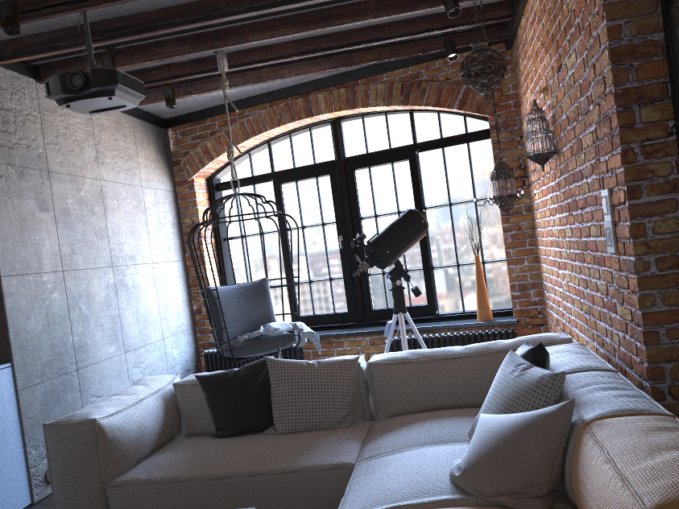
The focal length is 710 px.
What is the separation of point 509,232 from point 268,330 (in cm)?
206

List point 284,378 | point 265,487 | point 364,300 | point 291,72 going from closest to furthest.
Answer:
point 265,487
point 284,378
point 291,72
point 364,300

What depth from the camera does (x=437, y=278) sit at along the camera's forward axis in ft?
144

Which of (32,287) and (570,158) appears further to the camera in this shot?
(32,287)

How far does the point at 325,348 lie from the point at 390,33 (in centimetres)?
281

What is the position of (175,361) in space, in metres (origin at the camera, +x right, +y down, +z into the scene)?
(-1.48, 0.96, 6.39)

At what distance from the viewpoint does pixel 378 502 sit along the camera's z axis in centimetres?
232

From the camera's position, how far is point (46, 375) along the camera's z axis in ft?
14.4

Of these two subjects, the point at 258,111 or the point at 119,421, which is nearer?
the point at 119,421

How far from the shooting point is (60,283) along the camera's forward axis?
4.71 metres

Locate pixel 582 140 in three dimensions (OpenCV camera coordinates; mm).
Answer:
(1097, -513, 3257)

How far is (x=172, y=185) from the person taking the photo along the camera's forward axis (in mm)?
6919

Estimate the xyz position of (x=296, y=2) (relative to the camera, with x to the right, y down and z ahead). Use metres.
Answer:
(-0.23, -1.38, 3.96)

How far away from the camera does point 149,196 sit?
633 cm

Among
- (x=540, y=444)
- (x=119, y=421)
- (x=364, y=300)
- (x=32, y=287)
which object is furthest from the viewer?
(x=364, y=300)

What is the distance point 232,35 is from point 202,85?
1177mm

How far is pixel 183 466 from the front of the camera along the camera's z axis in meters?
3.11

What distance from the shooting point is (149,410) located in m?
3.49

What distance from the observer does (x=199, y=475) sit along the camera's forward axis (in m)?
3.01

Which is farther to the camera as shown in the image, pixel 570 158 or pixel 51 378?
pixel 51 378

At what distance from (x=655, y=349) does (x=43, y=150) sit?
3899mm

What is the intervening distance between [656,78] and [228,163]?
491 centimetres

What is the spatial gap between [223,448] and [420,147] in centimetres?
363
